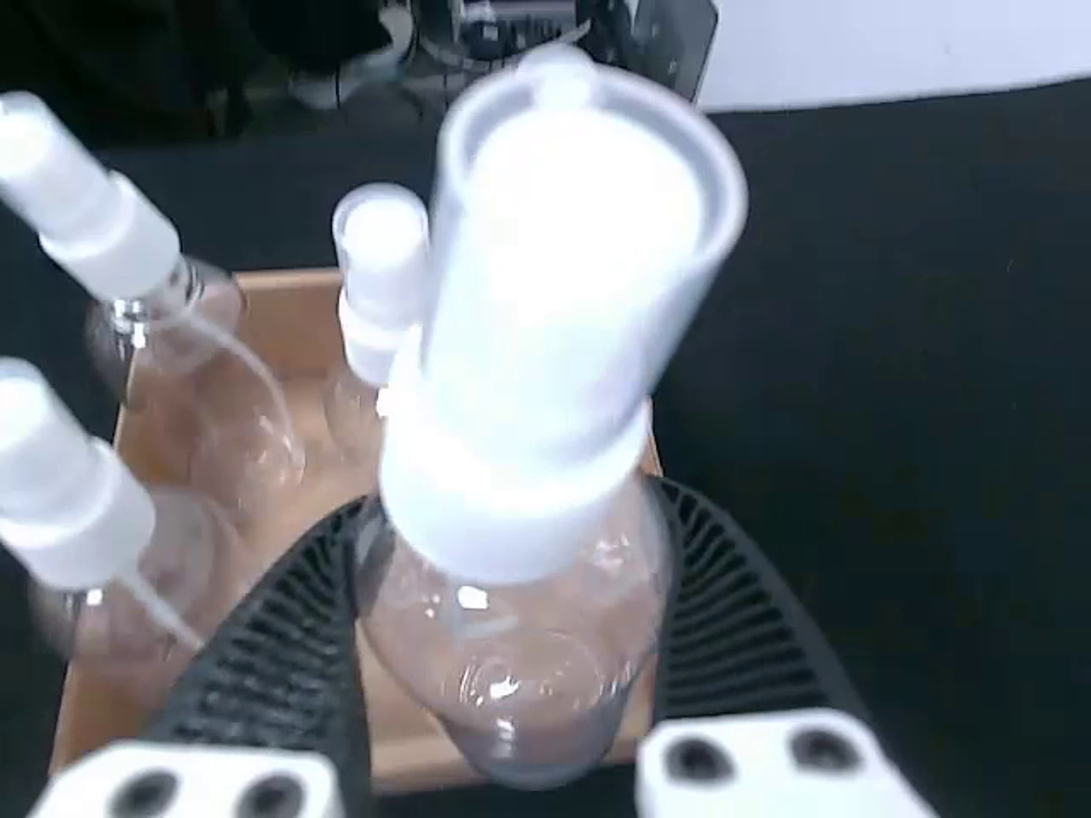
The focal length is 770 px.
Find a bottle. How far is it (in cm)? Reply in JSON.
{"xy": [167, 353], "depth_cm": 18.9}
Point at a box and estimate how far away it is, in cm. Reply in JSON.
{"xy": [294, 305], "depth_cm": 25.6}
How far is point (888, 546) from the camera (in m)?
0.270
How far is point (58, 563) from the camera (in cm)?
13.7
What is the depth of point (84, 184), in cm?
15.6
